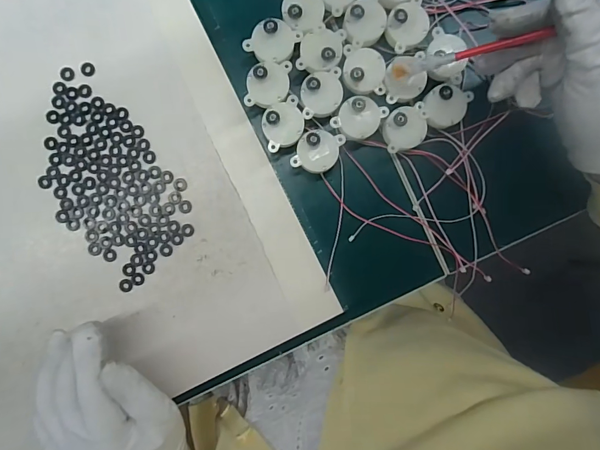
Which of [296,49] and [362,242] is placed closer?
[296,49]

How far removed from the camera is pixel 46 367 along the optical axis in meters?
0.278

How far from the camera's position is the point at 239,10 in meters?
0.321

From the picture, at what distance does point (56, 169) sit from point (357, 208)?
0.807 ft

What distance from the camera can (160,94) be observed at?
0.317 metres

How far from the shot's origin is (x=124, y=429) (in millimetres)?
271

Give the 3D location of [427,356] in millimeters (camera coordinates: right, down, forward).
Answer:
(88, 91, 270)

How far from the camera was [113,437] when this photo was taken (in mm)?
268

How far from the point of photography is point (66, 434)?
10.58 inches

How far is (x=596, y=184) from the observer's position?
29.2 centimetres

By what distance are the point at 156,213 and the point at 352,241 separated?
0.535 feet

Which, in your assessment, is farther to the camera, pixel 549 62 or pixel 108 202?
pixel 108 202

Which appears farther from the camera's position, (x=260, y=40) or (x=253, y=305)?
(x=253, y=305)

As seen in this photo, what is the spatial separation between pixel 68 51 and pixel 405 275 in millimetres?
329

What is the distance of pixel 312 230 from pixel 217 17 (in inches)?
7.48

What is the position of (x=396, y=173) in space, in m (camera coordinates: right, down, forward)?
(0.082, -0.044, 0.332)

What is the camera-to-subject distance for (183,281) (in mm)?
323

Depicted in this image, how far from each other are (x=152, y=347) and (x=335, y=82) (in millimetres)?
256

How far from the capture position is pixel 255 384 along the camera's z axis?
0.340 m

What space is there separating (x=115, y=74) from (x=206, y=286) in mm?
186

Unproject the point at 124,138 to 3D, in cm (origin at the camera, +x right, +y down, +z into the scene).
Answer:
(-14.2, -7.0, 31.7)
